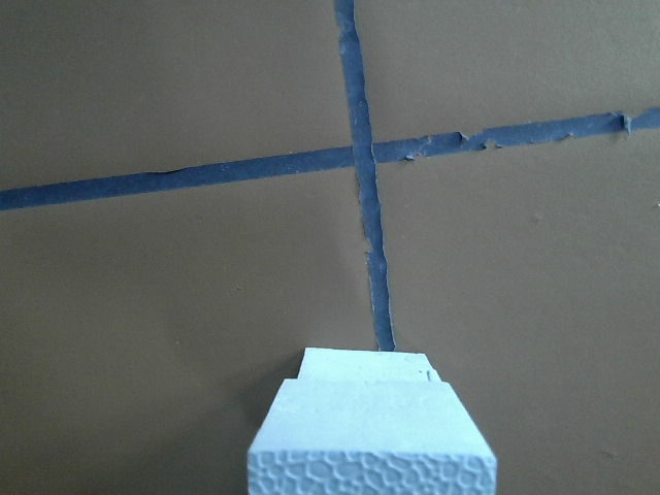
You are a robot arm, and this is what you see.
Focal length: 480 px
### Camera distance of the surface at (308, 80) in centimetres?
23.0 cm.

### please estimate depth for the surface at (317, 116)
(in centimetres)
23.1 cm.

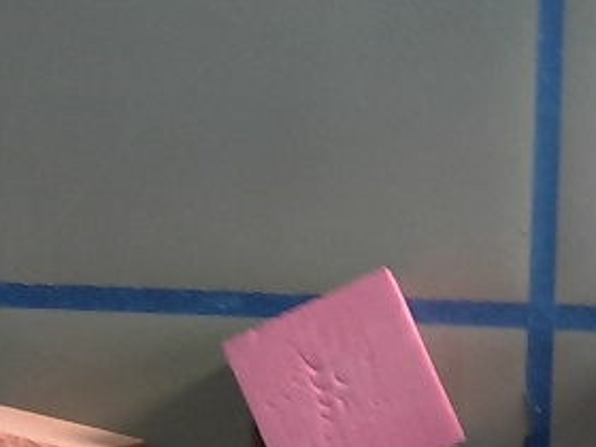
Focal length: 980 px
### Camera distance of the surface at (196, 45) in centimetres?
41.0 cm.

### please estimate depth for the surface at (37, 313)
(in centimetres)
40.1 cm.

